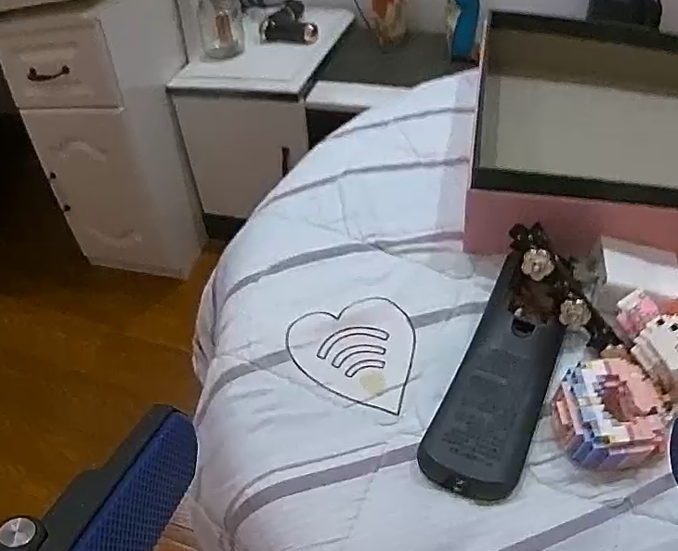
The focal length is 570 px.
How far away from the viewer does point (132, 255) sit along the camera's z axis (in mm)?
1293

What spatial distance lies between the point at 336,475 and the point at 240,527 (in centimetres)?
5.3

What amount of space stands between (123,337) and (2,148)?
1.154 metres

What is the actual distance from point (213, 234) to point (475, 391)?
47.82 inches

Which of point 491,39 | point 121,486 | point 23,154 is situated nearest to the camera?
point 121,486

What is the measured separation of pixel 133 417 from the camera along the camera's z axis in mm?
1082

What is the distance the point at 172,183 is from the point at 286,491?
1056 millimetres

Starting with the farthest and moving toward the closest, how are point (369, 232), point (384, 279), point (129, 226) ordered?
point (129, 226) > point (369, 232) > point (384, 279)

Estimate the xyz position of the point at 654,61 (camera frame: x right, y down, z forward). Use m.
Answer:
(0.269, -0.186, 0.416)

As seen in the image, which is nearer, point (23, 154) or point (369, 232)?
point (369, 232)

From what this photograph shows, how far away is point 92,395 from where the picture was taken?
3.689ft

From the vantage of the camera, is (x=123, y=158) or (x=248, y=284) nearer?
(x=248, y=284)

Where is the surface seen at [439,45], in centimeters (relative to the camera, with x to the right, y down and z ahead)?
(21.1, -50.3, 117.1)

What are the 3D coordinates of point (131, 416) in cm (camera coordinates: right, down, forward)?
(-42.5, 28.4, 108.2)

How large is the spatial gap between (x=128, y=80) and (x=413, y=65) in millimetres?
570

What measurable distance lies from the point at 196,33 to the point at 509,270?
102.7cm

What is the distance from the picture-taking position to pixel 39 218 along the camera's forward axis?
1.536m

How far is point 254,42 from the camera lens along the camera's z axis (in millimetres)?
1157

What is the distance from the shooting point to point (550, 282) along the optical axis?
0.275 metres

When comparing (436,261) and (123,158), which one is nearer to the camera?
(436,261)

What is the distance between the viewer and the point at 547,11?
3.655 ft

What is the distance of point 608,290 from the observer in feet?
0.890

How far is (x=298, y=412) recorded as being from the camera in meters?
0.260
